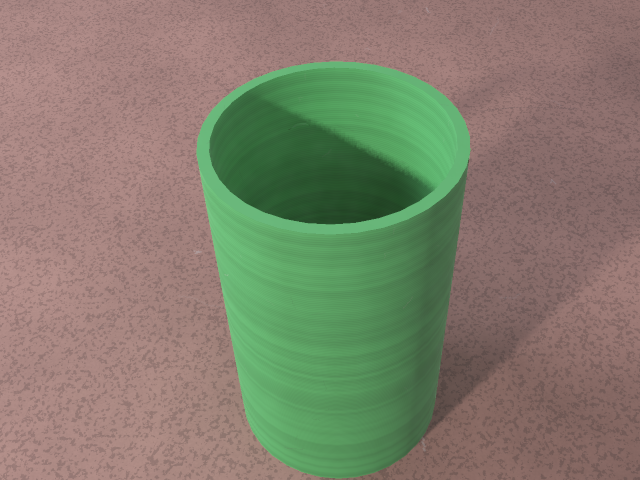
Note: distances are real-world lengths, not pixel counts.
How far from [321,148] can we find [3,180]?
0.186m

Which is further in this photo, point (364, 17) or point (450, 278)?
point (364, 17)

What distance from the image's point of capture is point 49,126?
0.371 meters

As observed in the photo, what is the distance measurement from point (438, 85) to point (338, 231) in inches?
9.48

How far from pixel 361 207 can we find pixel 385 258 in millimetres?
72

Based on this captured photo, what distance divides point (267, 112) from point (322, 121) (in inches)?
0.69

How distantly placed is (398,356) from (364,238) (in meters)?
0.049

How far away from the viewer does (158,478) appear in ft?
0.793

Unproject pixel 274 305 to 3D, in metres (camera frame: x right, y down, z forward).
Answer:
(-0.011, 0.016, 0.184)

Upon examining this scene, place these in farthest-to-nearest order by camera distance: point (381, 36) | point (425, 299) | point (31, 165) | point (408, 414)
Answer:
point (381, 36) > point (31, 165) > point (408, 414) > point (425, 299)

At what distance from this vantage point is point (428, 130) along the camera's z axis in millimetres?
202

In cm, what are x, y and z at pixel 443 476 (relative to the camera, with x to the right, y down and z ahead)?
(3.8, 7.4, 23.9)

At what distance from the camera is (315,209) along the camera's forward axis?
242 millimetres

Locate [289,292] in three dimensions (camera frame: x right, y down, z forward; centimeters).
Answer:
(-0.7, 1.2, 17.8)

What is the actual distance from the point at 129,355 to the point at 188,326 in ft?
0.077

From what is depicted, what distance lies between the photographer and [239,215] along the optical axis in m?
0.168

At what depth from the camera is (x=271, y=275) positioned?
177 millimetres

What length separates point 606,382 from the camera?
261 mm

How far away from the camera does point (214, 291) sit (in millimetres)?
295

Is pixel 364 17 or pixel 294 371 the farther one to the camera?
pixel 364 17

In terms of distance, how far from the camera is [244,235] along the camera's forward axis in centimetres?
17.2

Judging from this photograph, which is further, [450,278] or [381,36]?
[381,36]

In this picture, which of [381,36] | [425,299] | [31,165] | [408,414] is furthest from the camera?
[381,36]
